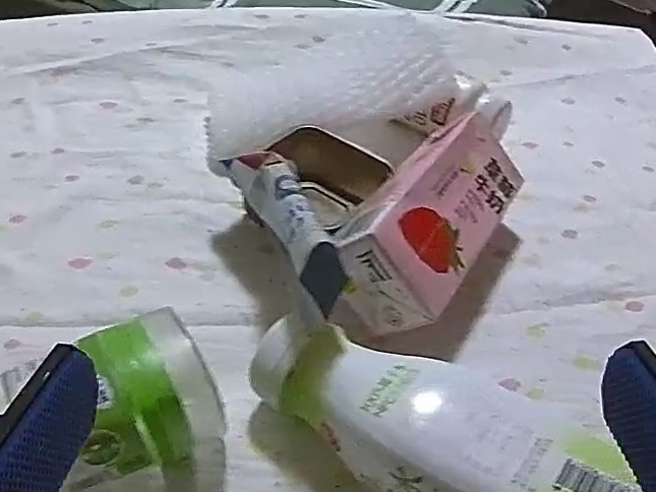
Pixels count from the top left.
Q1. When adding a border on one side to centre the tipped green cup, which side is left without a border, left or right?
(A) right (B) left
A1. (A)

Q2. Would turning the camera right swing it away from or toward the tipped green cup?
(A) away from (B) toward
A2. (A)

